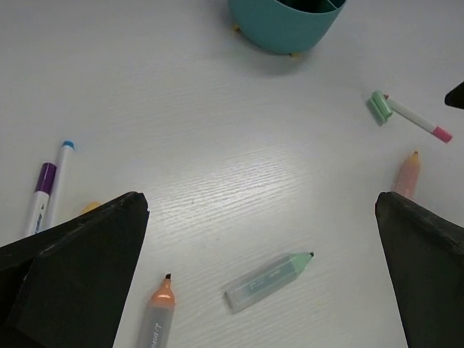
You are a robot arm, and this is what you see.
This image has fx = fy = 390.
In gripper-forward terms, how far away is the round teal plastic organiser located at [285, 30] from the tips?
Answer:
35.1 cm
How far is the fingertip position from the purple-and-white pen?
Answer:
29.6 cm
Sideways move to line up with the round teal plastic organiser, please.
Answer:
Right: 1.9 cm
